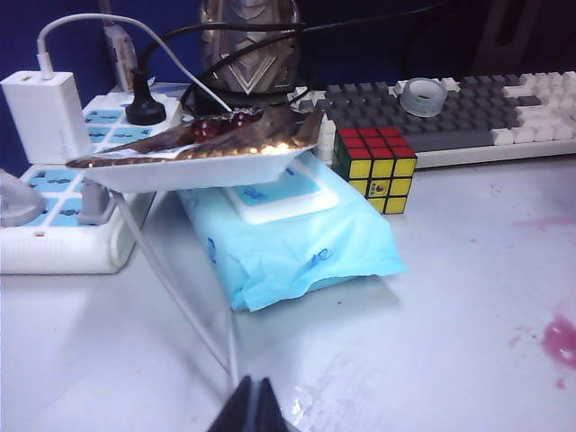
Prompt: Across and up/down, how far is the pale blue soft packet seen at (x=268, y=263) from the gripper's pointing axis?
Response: 0.008 m to the left / 0.059 m down

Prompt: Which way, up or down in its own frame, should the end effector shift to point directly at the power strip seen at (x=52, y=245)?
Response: down

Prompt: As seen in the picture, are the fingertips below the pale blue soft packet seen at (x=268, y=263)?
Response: yes

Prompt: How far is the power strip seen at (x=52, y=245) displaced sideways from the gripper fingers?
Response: 0.153 m to the left

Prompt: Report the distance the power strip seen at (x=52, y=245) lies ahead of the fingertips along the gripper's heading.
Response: 0.162 m

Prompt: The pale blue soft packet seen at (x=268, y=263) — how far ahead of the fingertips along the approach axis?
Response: 0.129 m

